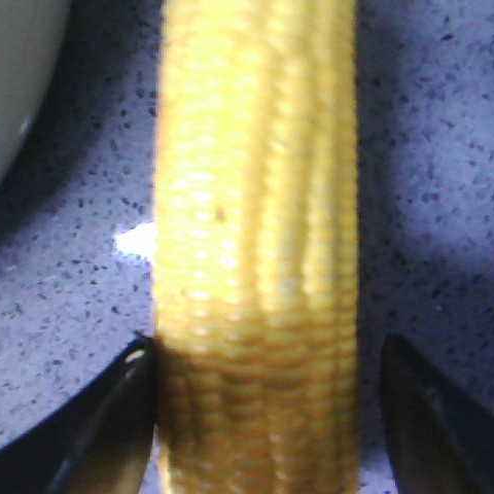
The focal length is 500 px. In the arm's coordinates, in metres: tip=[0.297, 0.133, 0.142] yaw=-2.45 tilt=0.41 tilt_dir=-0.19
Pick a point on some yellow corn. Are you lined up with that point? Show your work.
Yellow corn: pixel (254, 292)
Spot straight below the gripper: (274, 373)
Error right in the image ≈ 0.003 m
Error up in the image ≈ 0.022 m
Image right, in the arm's axes = (cos(yaw), sin(yaw)) = (cos(-2.45), sin(-2.45)) = (-0.770, -0.638)
Image up, in the arm's axes = (-sin(yaw), cos(yaw)) = (0.638, -0.770)
Move = error right × image right + error up × image up = 0.003 × (-0.770, -0.638) + 0.022 × (0.638, -0.770) = (0.012, -0.019) m
Target = tip + move = (0.297, 0.133) + (0.012, -0.019) = (0.309, 0.114) m
Distance to move = √(0.012² + (-0.019)²) = 0.022 m
Lined up (within 0.02 m)? 0.022 ≥ 0.02, so no
